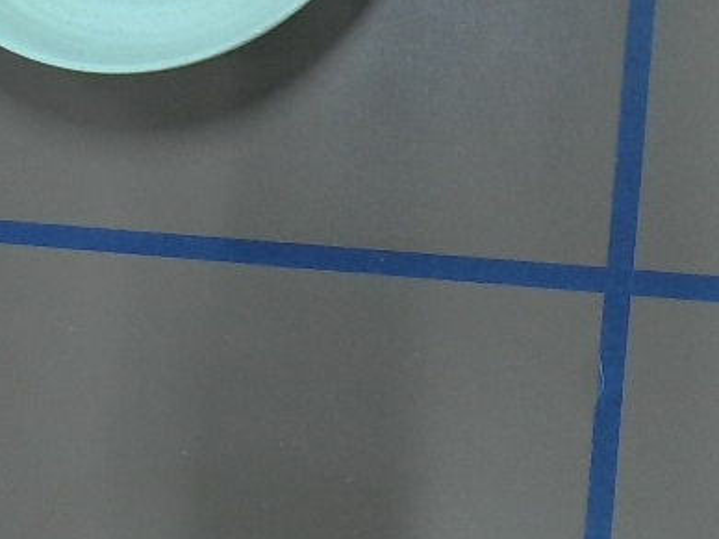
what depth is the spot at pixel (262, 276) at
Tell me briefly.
Roughly 356 mm.
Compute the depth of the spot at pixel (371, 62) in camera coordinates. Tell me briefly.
It's roughly 360 mm from the lens.
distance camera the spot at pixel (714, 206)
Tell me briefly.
About 345 mm from the camera.
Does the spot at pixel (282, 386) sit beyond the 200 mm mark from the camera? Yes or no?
yes
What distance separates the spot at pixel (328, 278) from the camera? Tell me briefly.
Close to 354 mm.
